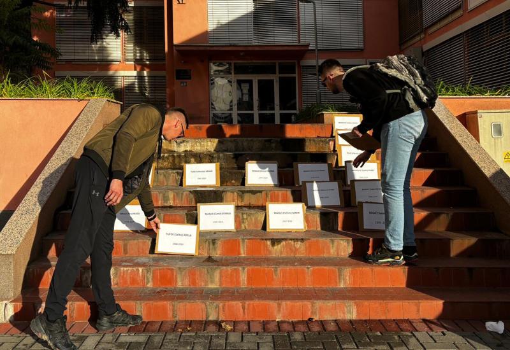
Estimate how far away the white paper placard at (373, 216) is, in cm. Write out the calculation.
Endpoints: (373, 202), (373, 230)
Real span ≈ 31.6 cm
Span in the image = 230 - 202 = 28 px
Focal length ≈ 410 px
Distance = focal length × real span / span in the image = 410 × 31.6 / 28 = 462.7 cm
